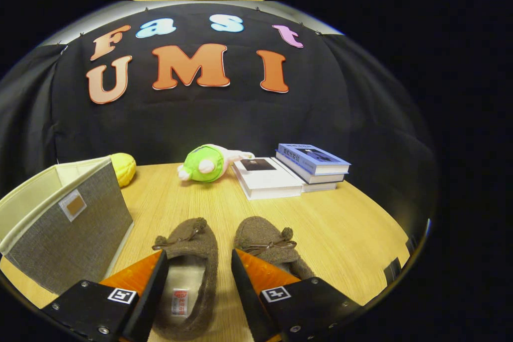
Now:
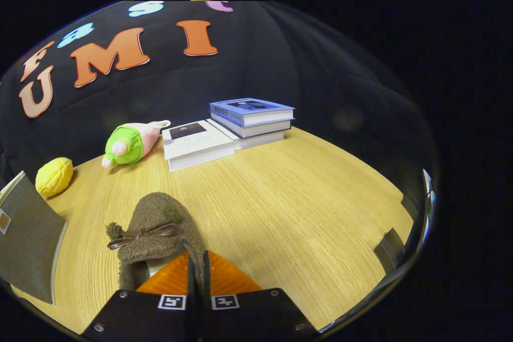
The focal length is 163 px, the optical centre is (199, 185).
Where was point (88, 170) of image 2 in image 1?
[151, 175]
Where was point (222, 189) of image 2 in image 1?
[296, 222]
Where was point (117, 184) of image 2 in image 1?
[194, 198]
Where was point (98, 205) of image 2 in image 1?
[174, 213]
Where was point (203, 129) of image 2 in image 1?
[272, 167]
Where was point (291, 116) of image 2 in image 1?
[346, 171]
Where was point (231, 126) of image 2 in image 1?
[299, 171]
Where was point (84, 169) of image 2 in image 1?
[145, 173]
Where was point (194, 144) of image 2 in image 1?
[270, 180]
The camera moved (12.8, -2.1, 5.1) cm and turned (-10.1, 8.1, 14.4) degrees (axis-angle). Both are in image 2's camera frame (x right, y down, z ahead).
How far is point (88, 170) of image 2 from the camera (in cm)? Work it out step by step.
Same point in image 1: (151, 175)
Lens distortion: too large to triangulate
Depth by eye: about 49.3 cm
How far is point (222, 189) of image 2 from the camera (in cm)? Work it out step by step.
Same point in image 1: (296, 222)
Lens distortion: too large to triangulate
Depth by eye: about 27.0 cm
